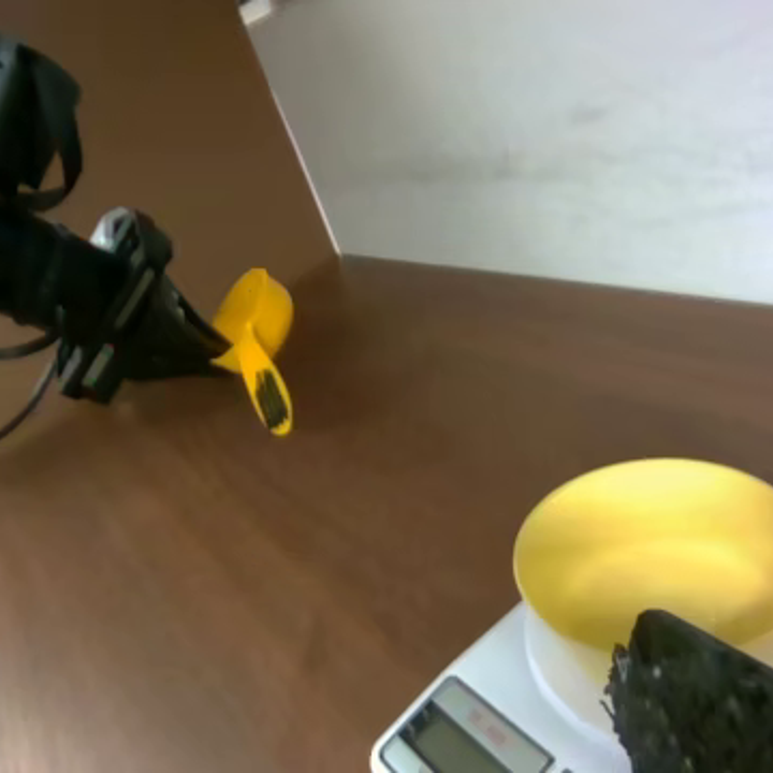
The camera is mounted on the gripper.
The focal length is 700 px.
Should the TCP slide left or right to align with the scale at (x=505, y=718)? right
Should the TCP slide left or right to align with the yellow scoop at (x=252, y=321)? left
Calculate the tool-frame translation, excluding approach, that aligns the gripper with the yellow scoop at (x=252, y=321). left 2.9 cm, then down 6.5 cm
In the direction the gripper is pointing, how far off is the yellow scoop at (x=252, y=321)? 31.9 cm
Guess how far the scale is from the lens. 32.7 cm
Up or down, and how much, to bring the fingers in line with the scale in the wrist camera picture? down 20.7 cm
